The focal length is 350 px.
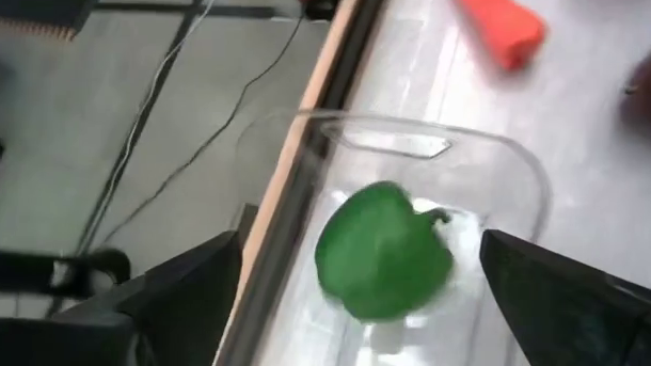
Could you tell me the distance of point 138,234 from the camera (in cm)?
148.4

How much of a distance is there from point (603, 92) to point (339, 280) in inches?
9.54

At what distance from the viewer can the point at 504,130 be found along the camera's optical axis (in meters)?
0.267

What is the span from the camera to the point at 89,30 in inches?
84.40

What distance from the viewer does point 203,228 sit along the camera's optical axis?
1.384 meters

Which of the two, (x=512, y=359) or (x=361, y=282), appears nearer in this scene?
(x=361, y=282)

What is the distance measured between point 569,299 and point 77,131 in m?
2.302

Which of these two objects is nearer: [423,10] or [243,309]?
[243,309]

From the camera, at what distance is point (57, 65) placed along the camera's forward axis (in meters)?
2.135

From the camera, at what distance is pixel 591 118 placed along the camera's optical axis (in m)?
0.250

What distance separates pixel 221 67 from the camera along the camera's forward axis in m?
1.646

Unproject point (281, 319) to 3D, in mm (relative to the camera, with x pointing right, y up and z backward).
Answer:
(-35, -108, -271)

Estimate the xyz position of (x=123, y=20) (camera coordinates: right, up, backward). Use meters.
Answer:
(-1.199, 0.962, -2.058)

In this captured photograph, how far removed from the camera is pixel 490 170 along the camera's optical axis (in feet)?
0.856

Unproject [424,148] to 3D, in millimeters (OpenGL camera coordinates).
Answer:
(81, 28, -282)

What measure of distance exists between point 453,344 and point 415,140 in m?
0.156

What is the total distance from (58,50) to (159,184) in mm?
1413

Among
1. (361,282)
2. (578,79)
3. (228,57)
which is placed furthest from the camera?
(228,57)

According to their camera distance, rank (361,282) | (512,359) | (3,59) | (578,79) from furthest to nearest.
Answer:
1. (3,59)
2. (578,79)
3. (512,359)
4. (361,282)

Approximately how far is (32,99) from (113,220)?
1.196m

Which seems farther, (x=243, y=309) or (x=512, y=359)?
(x=243, y=309)

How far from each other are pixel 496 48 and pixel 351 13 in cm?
13.3

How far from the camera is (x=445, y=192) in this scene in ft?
0.870
